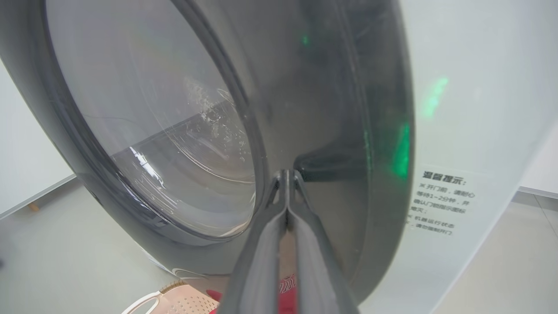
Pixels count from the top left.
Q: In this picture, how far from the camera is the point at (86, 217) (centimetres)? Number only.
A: 74.8
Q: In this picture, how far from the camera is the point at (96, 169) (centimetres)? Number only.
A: 28.6
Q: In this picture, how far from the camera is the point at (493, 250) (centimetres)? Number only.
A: 49.4
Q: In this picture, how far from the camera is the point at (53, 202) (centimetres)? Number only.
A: 84.2
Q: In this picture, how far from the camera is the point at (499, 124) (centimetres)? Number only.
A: 8.8
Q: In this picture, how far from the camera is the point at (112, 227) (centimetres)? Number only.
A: 69.6
